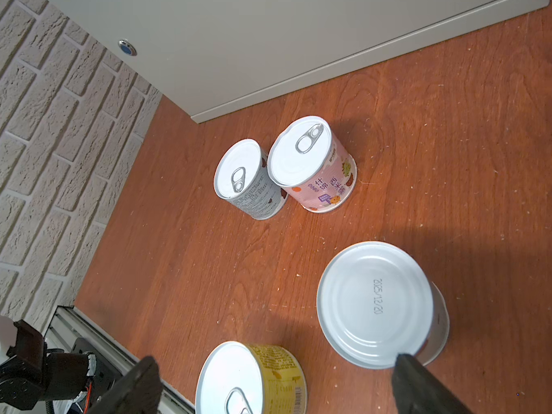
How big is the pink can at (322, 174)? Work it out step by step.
Physical size ~ 9.4 cm
Opposite edges: (281, 133), (346, 198)
Size in the image = sqrt((346 - 281)**2 + (198 - 133)**2) = 92 px
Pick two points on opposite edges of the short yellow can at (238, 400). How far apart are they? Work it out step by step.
Physical size ~ 9.4 cm
Opposite edges: (196, 396), (306, 408)
Size in the image = sqrt((306 - 196)**2 + (408 - 396)**2) = 111 px
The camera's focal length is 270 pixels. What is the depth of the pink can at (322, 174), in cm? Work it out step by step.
Distance = focal length * physical size / size in the image = 270 * 9.4 / 92 = 27.6 cm
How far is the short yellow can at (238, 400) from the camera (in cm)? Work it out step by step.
Distance = focal length * physical size / size in the image = 270 * 9.4 / 111 = 22.9 cm
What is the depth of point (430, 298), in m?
0.16
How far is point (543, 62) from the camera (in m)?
0.22
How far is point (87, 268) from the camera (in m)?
0.74
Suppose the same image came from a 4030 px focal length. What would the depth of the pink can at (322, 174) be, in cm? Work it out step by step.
Distance = focal length * physical size / size in the image = 4030 * 9.4 / 92 = 411.8 cm
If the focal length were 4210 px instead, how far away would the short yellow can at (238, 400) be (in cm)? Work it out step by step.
Distance = focal length * physical size / size in the image = 4210 * 9.4 / 111 = 356.5 cm
